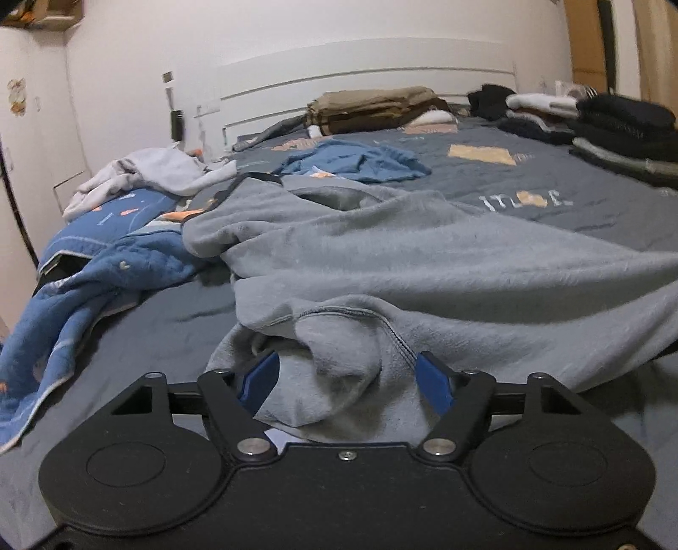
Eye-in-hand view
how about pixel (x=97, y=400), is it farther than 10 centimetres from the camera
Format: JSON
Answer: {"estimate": true}
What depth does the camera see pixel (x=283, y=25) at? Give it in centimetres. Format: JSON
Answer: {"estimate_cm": 128.4}
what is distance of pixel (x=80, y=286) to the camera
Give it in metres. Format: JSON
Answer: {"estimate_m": 0.282}
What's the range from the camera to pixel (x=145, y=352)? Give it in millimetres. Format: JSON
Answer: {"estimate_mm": 271}
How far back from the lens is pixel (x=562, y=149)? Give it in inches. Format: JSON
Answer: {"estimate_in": 33.0}
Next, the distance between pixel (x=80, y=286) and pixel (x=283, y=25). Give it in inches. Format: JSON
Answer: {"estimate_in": 67.3}
